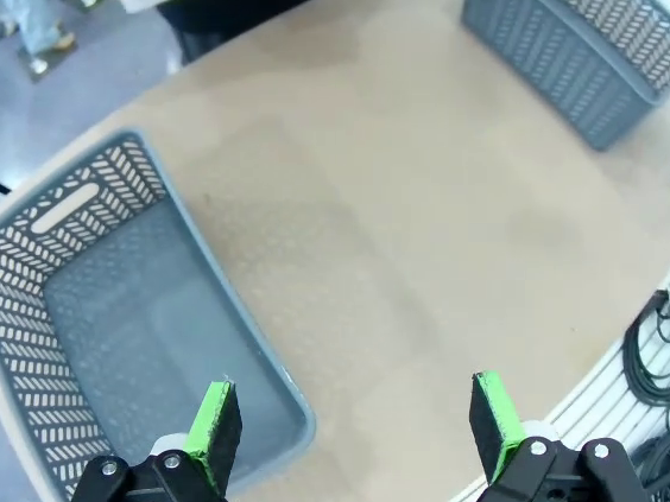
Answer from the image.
[request] Figure out the depth difference between point column 125, row 96 and the closer bare bench seen at column 406, row 220
Use cm. Number only.
[reply] 104.9
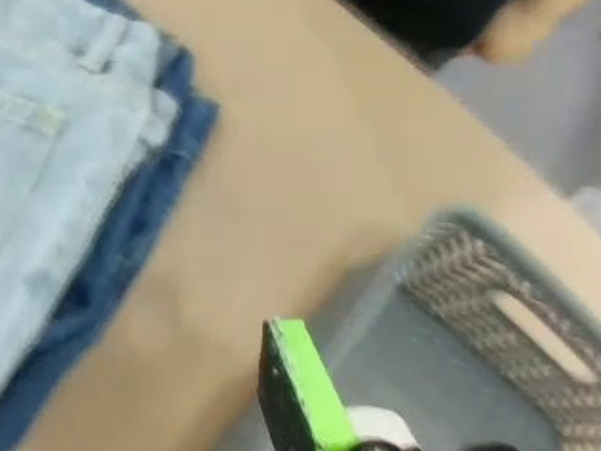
[request] Figure out the depth difference between point column 328, row 330 and the closer point column 331, row 402
Use cm. Number only.
[reply] 23.7
